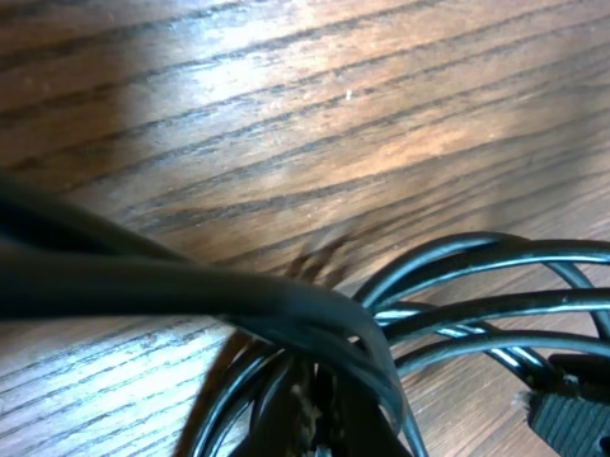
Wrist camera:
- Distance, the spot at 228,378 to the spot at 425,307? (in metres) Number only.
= 0.054
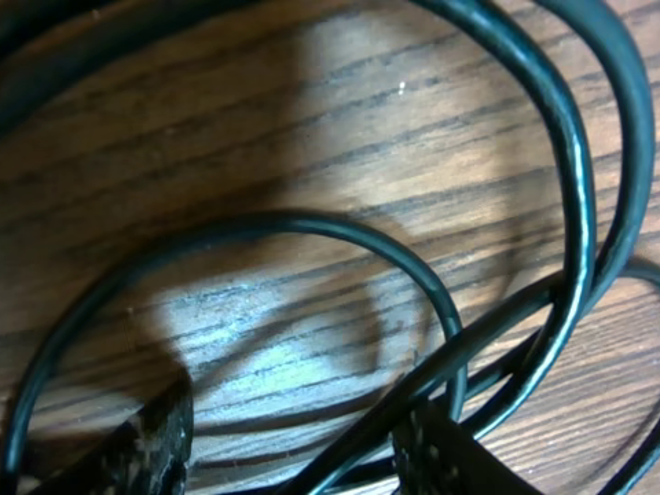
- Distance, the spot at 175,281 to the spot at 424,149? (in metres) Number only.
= 0.051
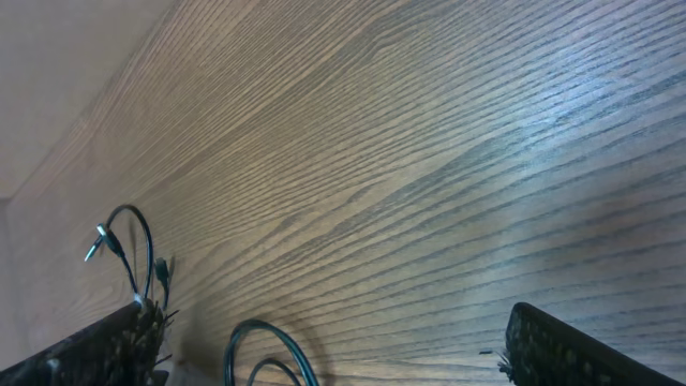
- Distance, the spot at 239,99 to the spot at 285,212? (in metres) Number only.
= 0.112
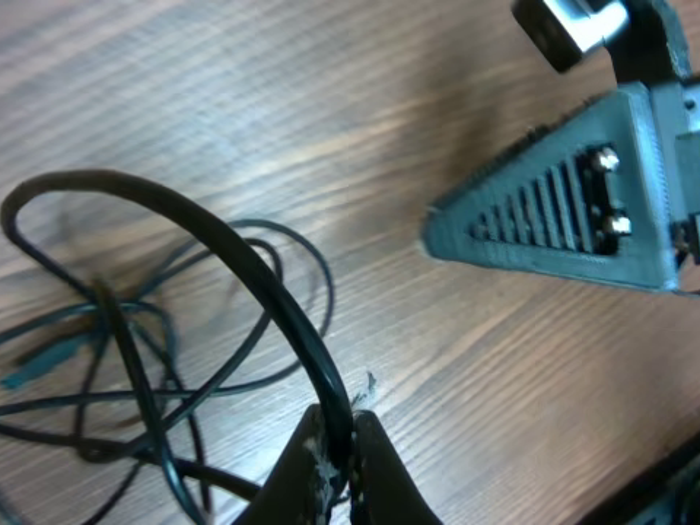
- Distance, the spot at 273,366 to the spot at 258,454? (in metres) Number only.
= 0.057
